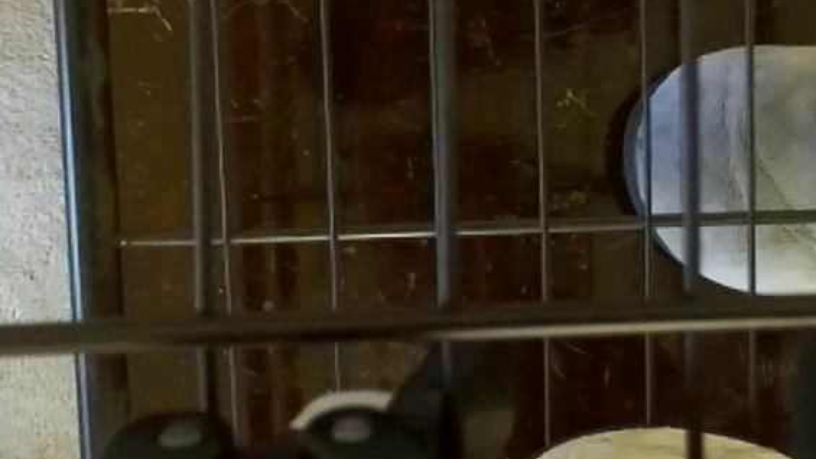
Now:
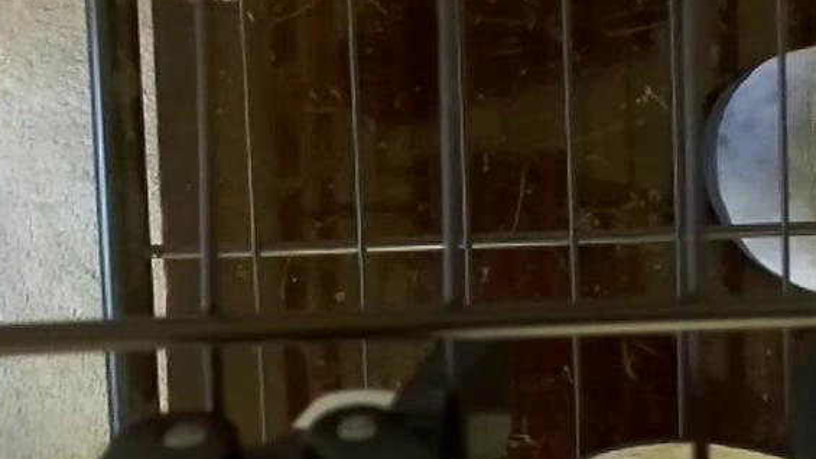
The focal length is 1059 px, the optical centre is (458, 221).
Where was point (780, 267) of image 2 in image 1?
[694, 267]
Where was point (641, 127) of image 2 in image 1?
[563, 130]
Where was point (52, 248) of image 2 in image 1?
out of view
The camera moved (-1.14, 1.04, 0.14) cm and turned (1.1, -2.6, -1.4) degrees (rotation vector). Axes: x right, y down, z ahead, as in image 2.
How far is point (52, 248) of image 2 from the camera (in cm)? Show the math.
Same point in image 1: out of view, so can't triangulate
Estimated depth ≈ 121.7 cm
